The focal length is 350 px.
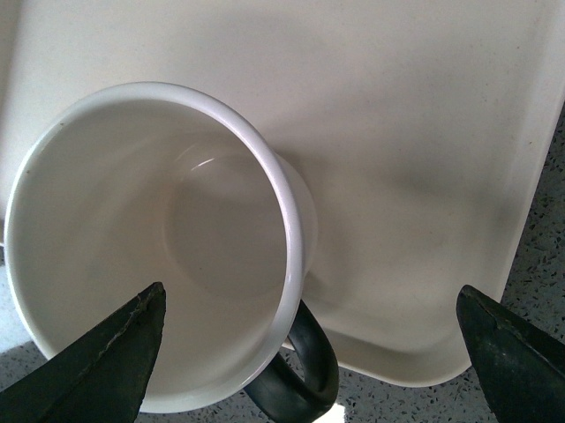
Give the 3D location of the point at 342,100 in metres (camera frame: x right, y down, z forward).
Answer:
(0.029, -0.056, 0.171)

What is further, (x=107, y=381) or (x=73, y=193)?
(x=73, y=193)

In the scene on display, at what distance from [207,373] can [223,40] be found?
0.520 feet

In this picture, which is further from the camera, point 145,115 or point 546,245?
point 546,245

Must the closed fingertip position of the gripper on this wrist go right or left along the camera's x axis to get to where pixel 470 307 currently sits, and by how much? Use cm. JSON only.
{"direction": "right", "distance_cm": 4.3}

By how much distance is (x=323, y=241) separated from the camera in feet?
0.573

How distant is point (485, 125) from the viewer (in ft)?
0.524

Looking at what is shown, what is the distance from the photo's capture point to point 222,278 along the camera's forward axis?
182mm

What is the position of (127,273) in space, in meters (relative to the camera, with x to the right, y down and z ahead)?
(-0.064, 0.024, 0.144)

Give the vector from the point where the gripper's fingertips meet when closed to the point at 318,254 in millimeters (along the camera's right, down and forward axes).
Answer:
(10, -3, 74)

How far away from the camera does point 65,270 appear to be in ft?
0.386

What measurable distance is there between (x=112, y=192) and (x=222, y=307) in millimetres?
76

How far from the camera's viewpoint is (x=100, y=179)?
126 millimetres

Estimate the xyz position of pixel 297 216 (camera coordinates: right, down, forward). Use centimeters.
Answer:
(0.4, 0.0, 9.0)

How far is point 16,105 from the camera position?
0.207 metres

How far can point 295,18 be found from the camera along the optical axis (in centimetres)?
17.5

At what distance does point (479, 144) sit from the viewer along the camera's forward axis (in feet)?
0.526

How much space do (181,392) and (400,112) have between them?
0.483 ft

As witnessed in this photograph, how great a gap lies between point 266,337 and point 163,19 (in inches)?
6.99

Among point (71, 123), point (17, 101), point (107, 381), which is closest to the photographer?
point (107, 381)

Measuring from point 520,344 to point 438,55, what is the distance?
13.6 centimetres

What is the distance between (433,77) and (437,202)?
2.30 inches

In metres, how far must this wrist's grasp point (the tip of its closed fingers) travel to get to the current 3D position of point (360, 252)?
0.077

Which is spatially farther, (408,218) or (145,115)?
(408,218)

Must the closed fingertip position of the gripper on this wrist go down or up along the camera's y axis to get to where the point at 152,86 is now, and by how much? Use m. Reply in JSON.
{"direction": "up", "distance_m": 0.057}

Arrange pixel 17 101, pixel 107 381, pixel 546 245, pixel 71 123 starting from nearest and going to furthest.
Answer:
1. pixel 107 381
2. pixel 71 123
3. pixel 546 245
4. pixel 17 101

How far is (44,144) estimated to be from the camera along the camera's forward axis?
10.1cm
